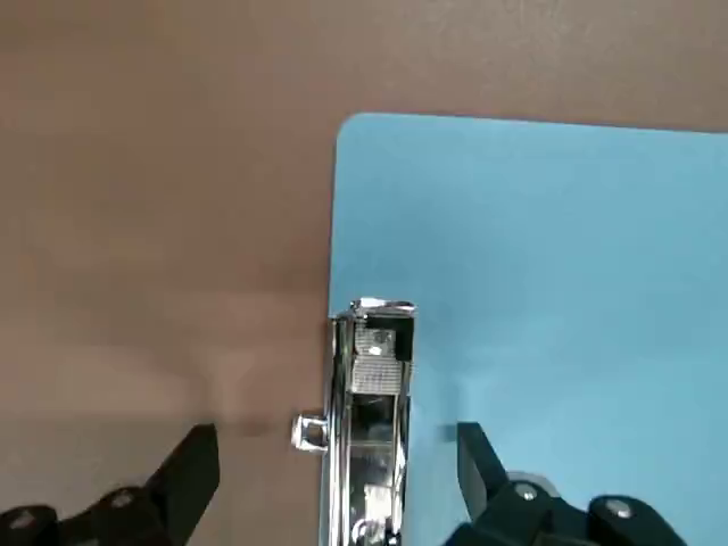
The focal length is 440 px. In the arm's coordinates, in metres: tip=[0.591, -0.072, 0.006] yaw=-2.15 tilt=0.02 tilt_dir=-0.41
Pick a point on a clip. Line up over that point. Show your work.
Clip: pixel (373, 414)
Spot straight below the gripper: (341, 429)
Error right in the image ~ 0.011 m
Error up in the image ~ 0.009 m
Image right, in the arm's axes = (cos(yaw), sin(yaw)) = (cos(-2.15), sin(-2.15)) = (-0.547, -0.837)
Image up, in the arm's axes = (-sin(yaw), cos(yaw)) = (0.837, -0.547)
Move = error right * image right + error up * image up = 0.011 * (-0.547, -0.837) + 0.009 * (0.837, -0.547) = (0.002, -0.014) m
Goal = tip + move = (0.591, -0.072) + (0.002, -0.014) = (0.593, -0.086) m
Length of the move = sqrt(0.002**2 + (-0.014)**2) = 0.014 m
Lined up before the move (within 0.02 m)? 0.014 < 0.02, so yes
